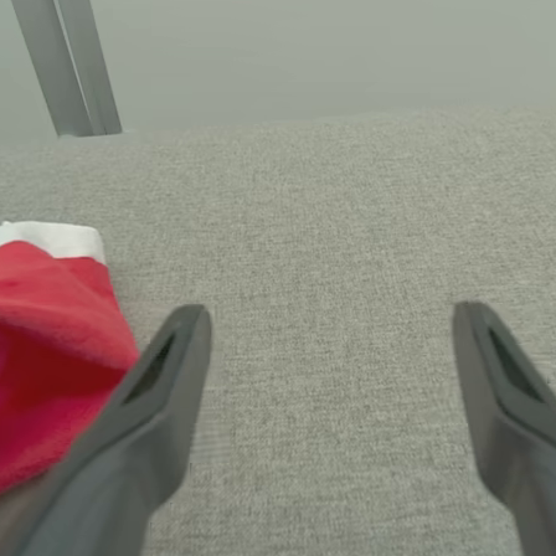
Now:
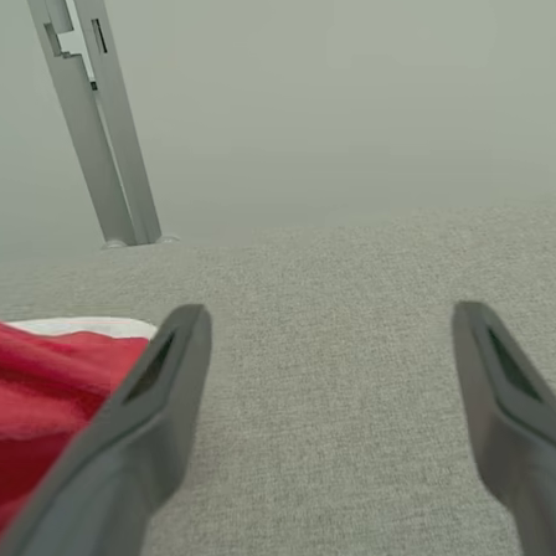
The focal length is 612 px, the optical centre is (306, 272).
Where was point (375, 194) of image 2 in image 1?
[367, 95]
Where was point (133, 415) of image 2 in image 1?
on the gripper
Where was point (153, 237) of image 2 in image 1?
[113, 133]
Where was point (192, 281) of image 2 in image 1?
[141, 180]
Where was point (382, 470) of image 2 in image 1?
[374, 445]
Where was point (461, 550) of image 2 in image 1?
out of view
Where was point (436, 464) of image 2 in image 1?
[446, 440]
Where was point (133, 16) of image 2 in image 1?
out of view
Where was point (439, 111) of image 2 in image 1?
[447, 0]
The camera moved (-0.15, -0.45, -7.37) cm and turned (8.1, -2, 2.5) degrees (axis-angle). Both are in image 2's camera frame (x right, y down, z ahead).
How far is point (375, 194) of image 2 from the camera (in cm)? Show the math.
Same point in image 1: (367, 95)
Lens distortion: small
Corrected for the turn = (367, 95) rotated by (-8.1, 2, -2.5) degrees = (381, 182)
Shift in y = 182 - 194 = -12 px
Pixels from centre = 182 - 272 = -90 px
Depth = (focal length * move down - pixels from centre * move ahead) / shift = (612 * (-0.45) - (-90) * (-7.37)) / (-12) = (-275.4 - 663.3) / (-12) = -938.7 / (-12) = 78.2 cm
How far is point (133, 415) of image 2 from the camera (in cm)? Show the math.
Same point in image 1: it moves with the camera, so can't triangulate
Depth ~ 8.4 cm
